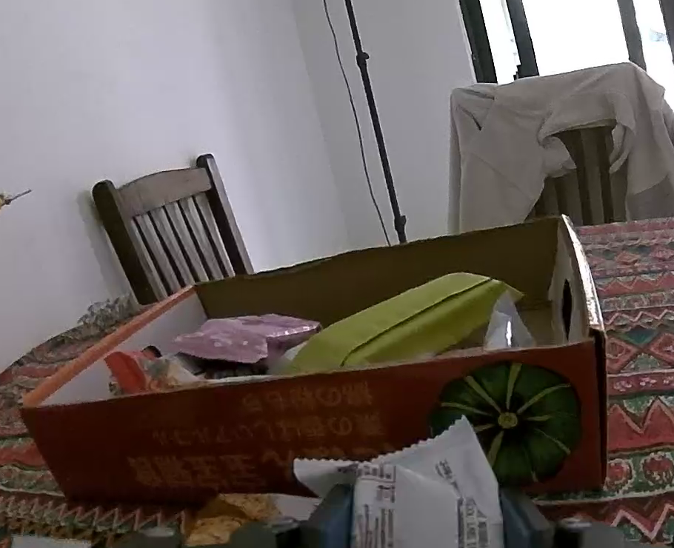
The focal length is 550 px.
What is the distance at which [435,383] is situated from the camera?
0.199 m

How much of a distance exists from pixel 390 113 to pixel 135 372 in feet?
5.721

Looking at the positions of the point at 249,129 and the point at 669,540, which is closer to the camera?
the point at 669,540

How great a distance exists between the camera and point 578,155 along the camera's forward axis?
108.2cm

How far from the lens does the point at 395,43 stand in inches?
73.29

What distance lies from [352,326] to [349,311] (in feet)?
0.595

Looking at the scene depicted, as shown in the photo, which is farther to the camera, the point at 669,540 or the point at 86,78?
the point at 86,78

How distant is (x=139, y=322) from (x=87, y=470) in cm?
15.3

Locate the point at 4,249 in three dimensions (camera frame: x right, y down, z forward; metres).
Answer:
(-0.551, -0.064, 0.790)

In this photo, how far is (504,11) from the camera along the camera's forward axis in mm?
1811

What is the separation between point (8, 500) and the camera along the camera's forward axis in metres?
0.336

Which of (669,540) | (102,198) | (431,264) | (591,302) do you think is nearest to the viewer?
(669,540)

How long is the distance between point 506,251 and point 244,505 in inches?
10.59

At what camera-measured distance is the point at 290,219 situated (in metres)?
1.726

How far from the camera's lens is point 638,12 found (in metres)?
1.652

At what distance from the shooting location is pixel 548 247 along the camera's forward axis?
0.386m

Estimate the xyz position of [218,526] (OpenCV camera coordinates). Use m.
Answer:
(-0.055, 0.106, 0.218)

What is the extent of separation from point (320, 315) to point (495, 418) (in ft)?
0.921

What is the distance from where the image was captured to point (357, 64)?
1.698 metres

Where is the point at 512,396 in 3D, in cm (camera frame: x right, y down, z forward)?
(6.4, 4.4, 19.1)

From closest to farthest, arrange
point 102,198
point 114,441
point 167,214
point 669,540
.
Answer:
point 669,540 < point 114,441 < point 102,198 < point 167,214

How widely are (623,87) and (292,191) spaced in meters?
1.072
